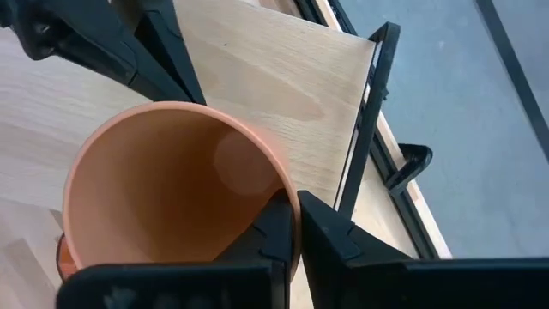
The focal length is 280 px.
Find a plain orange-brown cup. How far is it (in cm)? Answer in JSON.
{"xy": [177, 172], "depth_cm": 14.9}
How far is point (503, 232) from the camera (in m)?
1.319
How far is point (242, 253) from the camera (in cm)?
6.0
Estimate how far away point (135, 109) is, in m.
0.088
